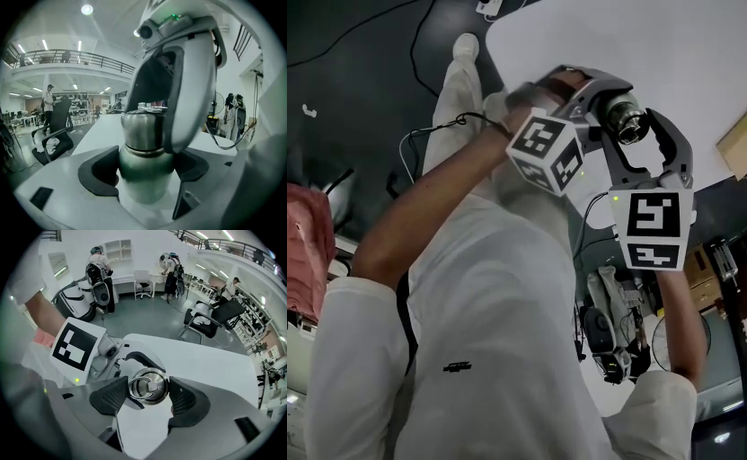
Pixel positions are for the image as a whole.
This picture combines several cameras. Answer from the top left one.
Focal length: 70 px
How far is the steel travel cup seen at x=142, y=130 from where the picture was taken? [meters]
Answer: ~0.06 m
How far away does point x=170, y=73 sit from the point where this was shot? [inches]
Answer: ~4 in
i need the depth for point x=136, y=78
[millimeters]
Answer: ~106 mm
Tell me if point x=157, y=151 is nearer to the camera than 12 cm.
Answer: Yes
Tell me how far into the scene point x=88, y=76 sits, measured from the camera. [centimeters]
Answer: ~263 cm
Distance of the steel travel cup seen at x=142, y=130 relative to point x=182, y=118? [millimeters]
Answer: ~34 mm
